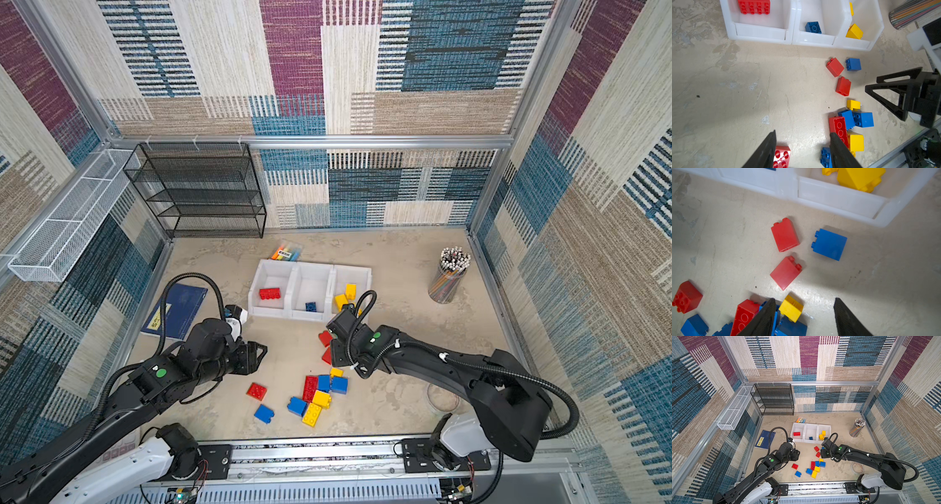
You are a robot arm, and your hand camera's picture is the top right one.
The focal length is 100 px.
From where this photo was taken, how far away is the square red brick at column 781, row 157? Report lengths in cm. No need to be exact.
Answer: roughly 20 cm
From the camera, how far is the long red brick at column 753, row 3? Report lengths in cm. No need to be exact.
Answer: roughly 21 cm
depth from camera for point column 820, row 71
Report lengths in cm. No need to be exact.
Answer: roughly 28 cm
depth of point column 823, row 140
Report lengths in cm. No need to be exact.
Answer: roughly 25 cm
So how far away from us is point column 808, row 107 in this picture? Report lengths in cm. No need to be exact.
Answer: roughly 25 cm
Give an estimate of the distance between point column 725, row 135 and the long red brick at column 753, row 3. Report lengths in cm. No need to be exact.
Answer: roughly 25 cm
